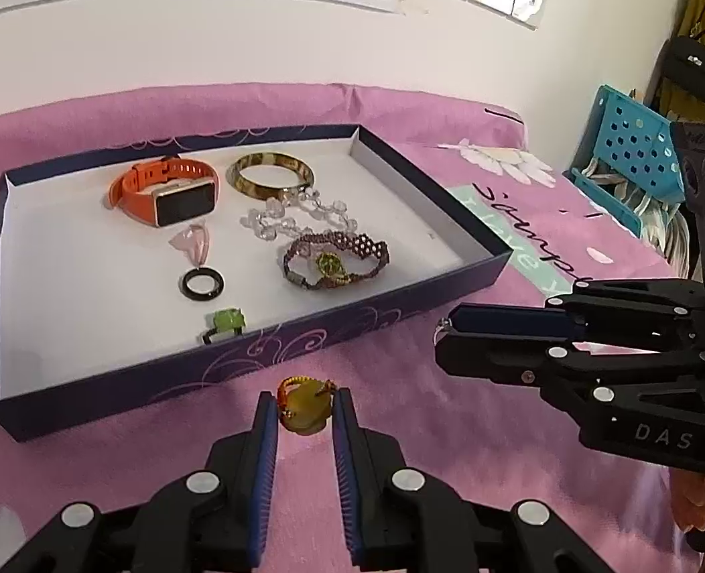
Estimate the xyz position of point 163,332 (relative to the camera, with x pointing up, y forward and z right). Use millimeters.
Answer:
(-22, 180, -89)

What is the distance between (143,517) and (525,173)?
1.719 feet

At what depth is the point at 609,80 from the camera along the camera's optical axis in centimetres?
71.7

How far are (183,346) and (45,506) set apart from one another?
0.10 m

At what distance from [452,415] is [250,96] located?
32.3 centimetres

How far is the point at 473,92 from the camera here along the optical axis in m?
0.53

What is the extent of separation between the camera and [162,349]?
173 millimetres

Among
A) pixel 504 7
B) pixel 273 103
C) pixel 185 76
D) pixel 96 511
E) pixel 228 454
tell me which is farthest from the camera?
pixel 504 7

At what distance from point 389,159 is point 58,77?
0.965ft

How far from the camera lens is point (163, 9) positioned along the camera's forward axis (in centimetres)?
26.4

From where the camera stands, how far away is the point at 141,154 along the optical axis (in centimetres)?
25.4

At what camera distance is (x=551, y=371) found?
0.424 feet

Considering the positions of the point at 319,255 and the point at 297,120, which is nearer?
the point at 319,255

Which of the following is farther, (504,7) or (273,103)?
(504,7)

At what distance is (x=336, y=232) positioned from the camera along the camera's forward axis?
0.25m

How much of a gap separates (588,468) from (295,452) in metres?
0.16

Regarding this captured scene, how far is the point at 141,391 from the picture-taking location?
143 millimetres

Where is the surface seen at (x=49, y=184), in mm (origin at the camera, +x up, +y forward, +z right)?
(72, 218, -203)

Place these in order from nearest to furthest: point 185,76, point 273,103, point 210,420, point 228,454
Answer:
1. point 228,454
2. point 210,420
3. point 185,76
4. point 273,103

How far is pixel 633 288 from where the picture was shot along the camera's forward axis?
0.561 feet

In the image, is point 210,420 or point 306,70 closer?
point 210,420

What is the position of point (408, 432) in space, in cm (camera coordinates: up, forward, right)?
(-6.6, 17.9, 2.7)

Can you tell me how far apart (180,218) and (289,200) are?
0.07 meters
